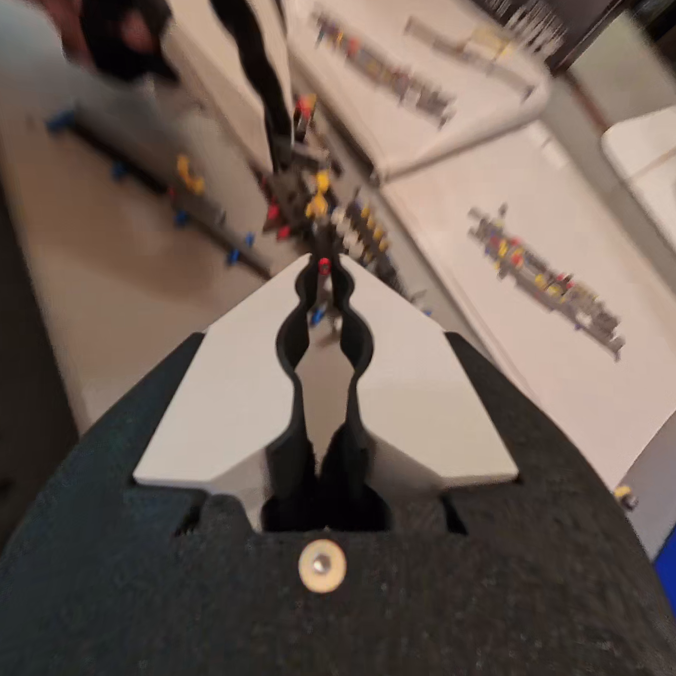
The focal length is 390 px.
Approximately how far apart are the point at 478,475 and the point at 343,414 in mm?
174

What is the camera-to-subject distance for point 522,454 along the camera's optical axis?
70 millimetres

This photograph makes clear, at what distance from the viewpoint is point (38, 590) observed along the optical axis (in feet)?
0.177

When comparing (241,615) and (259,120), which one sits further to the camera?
(259,120)

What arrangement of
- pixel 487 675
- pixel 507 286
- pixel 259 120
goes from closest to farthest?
pixel 487 675 → pixel 259 120 → pixel 507 286

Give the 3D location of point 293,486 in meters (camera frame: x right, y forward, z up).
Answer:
(-0.024, 0.218, -0.078)

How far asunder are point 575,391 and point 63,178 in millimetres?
367

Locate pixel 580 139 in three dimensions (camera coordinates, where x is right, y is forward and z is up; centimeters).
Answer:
(24.0, 36.9, 19.8)

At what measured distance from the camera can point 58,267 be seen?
0.211m

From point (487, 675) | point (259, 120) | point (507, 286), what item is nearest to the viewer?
point (487, 675)

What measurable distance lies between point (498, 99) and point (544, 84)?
0.175 feet

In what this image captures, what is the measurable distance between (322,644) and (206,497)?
0.090 feet

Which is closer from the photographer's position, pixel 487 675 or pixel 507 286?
pixel 487 675

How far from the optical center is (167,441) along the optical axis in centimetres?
7.1

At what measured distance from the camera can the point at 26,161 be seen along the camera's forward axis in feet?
0.714

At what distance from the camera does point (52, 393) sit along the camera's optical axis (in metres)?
0.189

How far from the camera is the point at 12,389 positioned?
6.95 inches

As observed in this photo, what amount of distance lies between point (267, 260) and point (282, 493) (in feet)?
0.440

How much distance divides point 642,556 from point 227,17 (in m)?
0.227

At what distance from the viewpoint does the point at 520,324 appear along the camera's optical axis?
28.9 cm

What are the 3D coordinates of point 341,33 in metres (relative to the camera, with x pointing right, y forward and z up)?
(0.003, 0.307, 0.263)

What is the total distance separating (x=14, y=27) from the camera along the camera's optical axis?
0.233 meters
